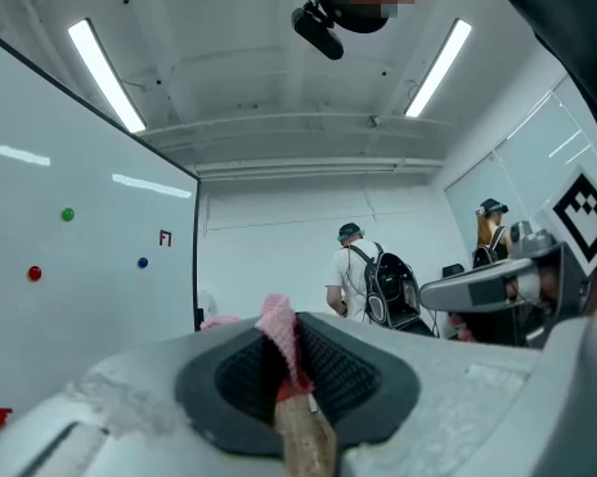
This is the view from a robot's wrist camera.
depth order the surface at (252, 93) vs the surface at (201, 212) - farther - The surface at (201, 212).
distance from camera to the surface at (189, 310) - 2.1 feet.
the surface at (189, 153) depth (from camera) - 9.2 feet.
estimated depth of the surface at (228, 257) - 8.4 feet.
